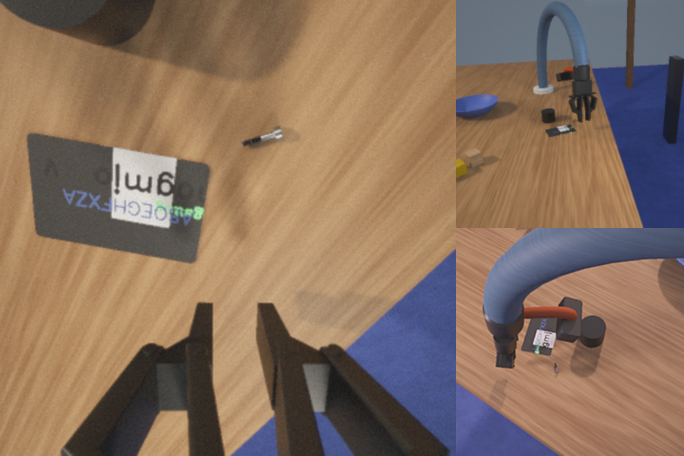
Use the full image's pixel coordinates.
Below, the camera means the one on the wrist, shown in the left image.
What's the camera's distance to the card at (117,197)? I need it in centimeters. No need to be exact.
About 14cm.
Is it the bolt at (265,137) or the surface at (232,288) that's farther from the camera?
My answer is the surface at (232,288).
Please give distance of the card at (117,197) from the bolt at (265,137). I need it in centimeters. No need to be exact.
My estimate is 8cm.
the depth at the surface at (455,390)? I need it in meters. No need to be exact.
Its depth is about 1.37m.
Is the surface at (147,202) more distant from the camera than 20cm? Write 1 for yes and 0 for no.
0
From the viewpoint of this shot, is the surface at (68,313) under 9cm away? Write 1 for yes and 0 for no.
0
